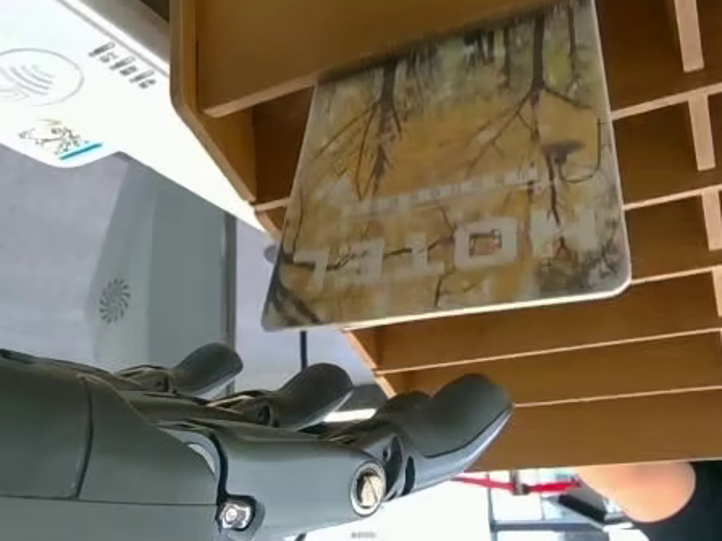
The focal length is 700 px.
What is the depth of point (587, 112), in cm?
10.6
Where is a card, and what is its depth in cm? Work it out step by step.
Pixel: (453, 165)
Edges: (295, 181), (612, 142)
Size in pixels = sqrt((612 - 295)**2 + (181 - 142)**2) = 319 px
Actual size ~ 5.3 cm
Distance from the camera = focal length * actual size / size in pixels = 700 * 5.3 / 319 = 11.6 cm
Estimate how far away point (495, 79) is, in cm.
11.8
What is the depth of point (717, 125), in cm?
14.3
